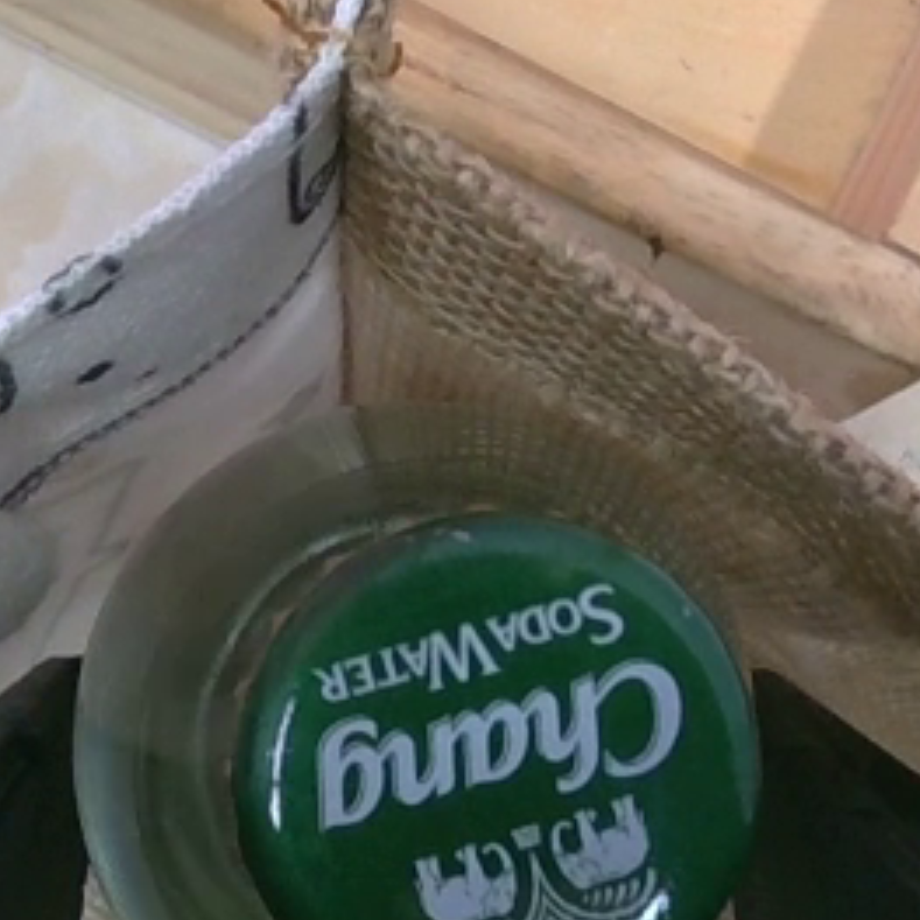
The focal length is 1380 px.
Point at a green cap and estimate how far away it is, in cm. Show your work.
Position in the image: (498, 767)
Endpoints: (262, 662), (728, 895)
Apparent size = sqrt((728 - 262)^2 + (895 - 662)^2) = 521 px
Actual size: about 3.5 cm
Depth = focal length * actual size / apparent size = 1380 * 3.5 / 521 = 9.3 cm
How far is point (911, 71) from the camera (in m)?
0.243
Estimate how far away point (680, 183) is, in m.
0.195
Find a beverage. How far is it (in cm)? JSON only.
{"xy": [418, 732], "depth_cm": 8.7}
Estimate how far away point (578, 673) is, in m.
0.090
